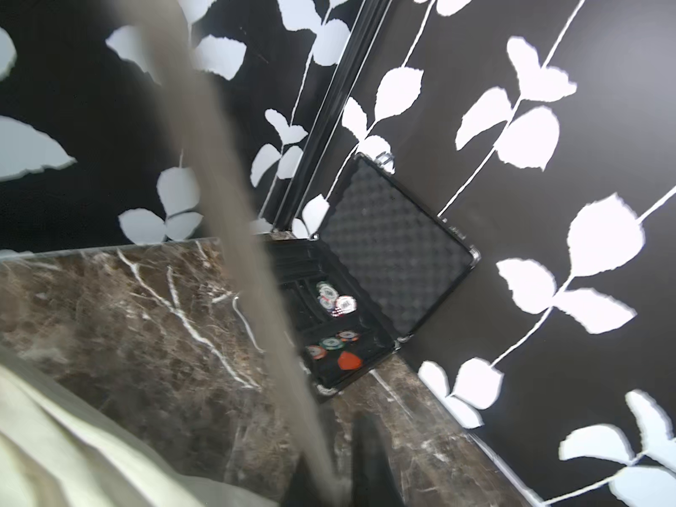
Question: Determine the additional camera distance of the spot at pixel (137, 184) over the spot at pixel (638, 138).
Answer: Approximately 9.5 cm

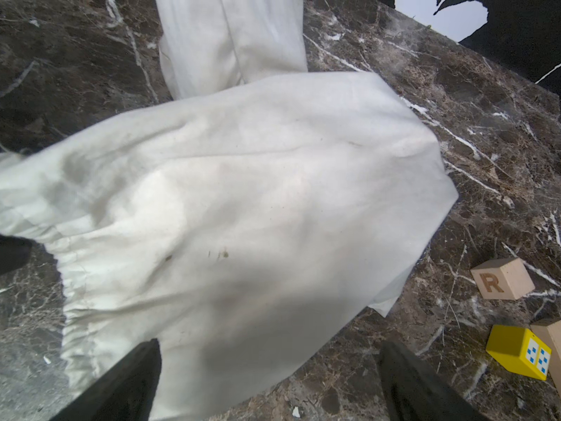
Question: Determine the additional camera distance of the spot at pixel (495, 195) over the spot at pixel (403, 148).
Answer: Approximately 14.2 cm

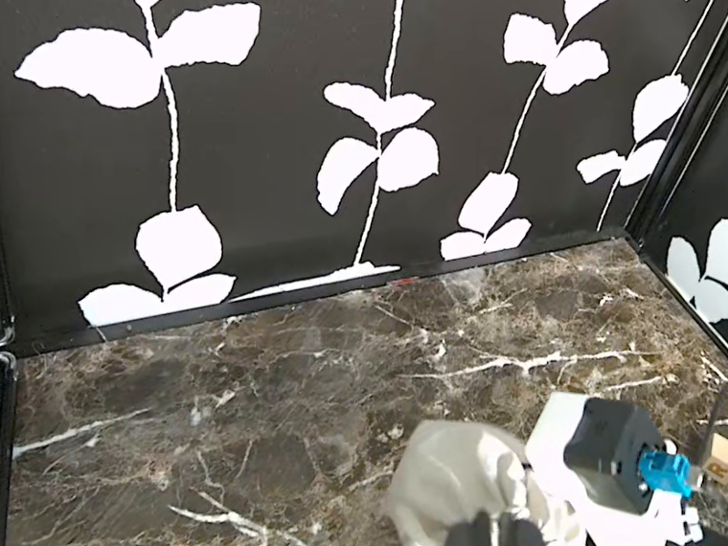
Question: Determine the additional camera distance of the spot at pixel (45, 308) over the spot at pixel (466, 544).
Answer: Approximately 58.8 cm

